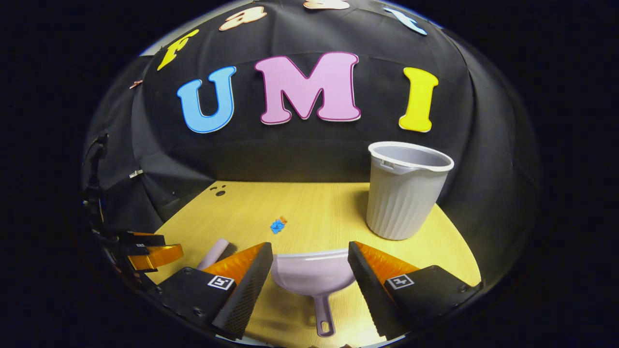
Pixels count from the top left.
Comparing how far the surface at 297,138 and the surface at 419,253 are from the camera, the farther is the surface at 297,138.
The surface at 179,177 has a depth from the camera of 58.3 cm.
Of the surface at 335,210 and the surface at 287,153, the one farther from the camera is the surface at 287,153.
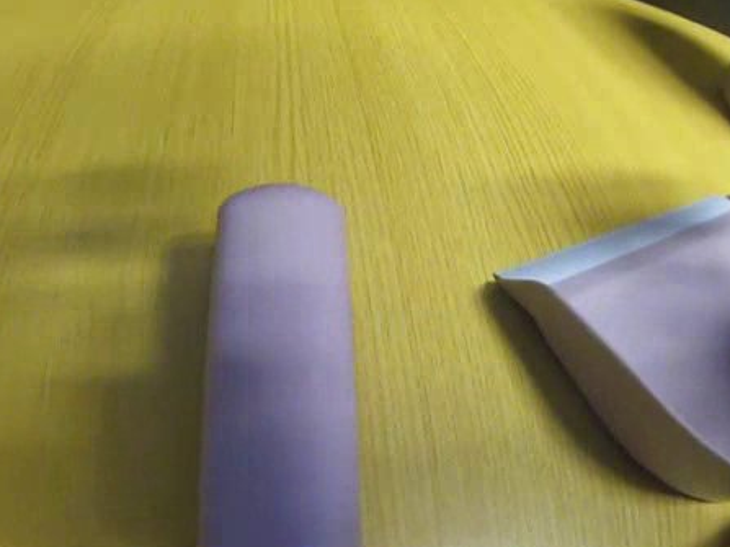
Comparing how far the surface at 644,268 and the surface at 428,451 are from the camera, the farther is the surface at 644,268.
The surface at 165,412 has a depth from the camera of 15.2 cm.
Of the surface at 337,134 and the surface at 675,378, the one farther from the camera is the surface at 337,134.
